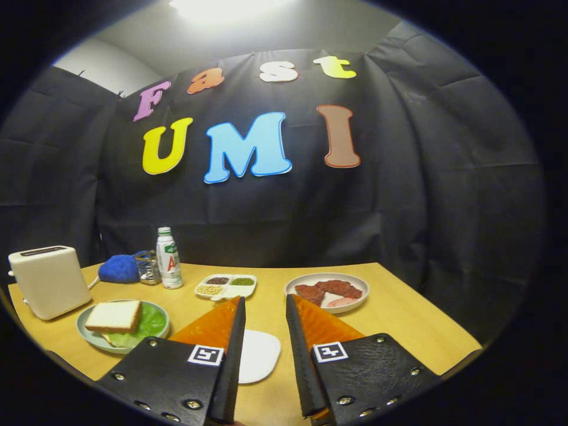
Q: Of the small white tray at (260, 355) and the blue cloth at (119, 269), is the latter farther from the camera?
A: Yes.
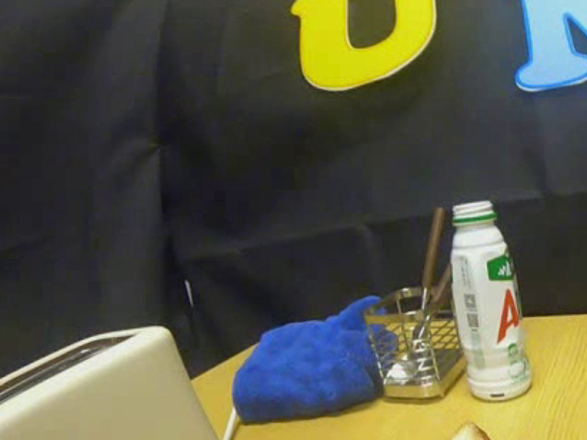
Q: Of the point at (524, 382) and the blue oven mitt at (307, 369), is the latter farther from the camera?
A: Yes.
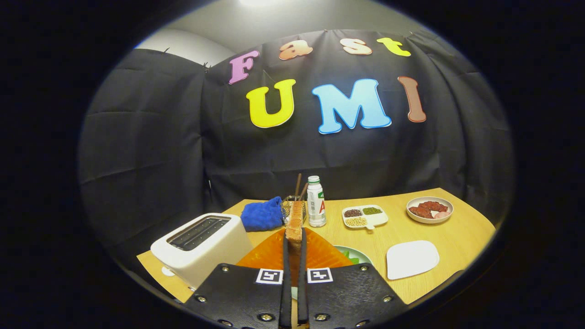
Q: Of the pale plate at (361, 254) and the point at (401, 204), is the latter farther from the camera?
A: Yes.
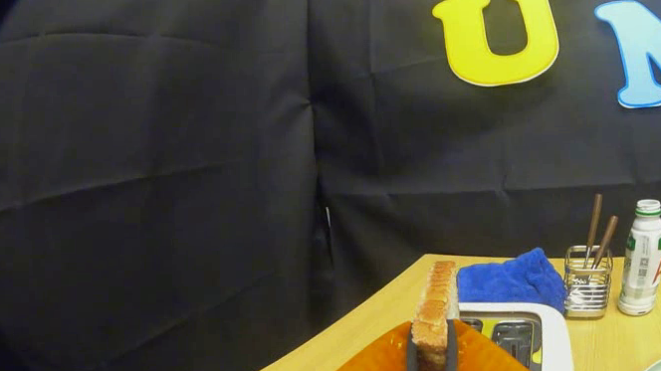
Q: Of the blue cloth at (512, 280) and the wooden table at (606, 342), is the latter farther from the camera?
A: No.
